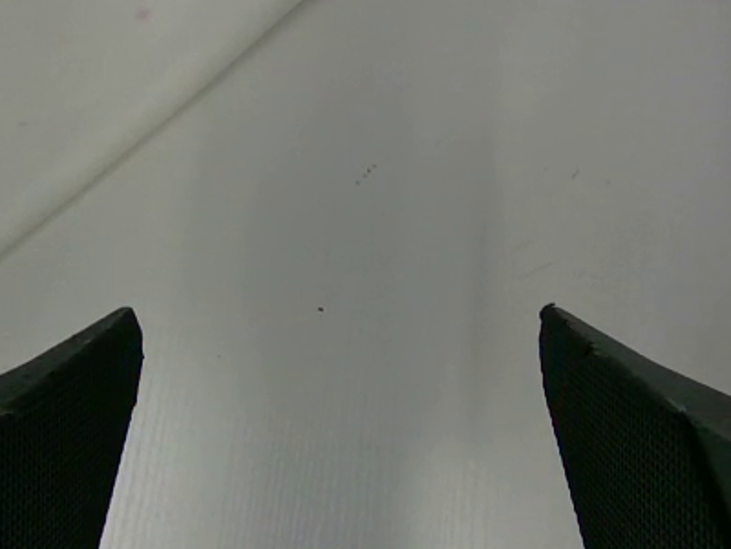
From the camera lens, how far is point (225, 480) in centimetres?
34.7

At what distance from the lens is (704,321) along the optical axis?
35.4cm

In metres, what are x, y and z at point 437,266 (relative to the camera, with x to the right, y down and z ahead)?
(0.036, -0.005, 0.359)

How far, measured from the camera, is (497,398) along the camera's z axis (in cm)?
35.0

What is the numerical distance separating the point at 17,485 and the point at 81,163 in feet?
1.008

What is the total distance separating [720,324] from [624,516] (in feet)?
0.928

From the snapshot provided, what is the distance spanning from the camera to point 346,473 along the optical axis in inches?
13.65

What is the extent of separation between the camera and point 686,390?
0.331ft

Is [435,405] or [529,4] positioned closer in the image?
[435,405]

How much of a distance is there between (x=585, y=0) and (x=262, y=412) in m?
0.274

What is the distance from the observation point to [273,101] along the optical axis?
0.373 meters

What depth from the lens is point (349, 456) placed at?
34.8 centimetres

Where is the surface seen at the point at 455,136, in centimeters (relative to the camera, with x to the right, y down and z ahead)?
(4.7, -7.2, 36.9)

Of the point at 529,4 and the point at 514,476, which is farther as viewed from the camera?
the point at 529,4

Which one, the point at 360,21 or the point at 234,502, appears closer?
the point at 234,502

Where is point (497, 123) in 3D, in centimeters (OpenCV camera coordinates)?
(6.9, -7.9, 36.9)

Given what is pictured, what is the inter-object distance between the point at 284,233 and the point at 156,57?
121 mm

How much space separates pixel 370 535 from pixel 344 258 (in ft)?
0.427

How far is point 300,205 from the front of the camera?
0.365 metres

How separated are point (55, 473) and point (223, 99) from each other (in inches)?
11.65

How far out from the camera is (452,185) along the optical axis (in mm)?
365
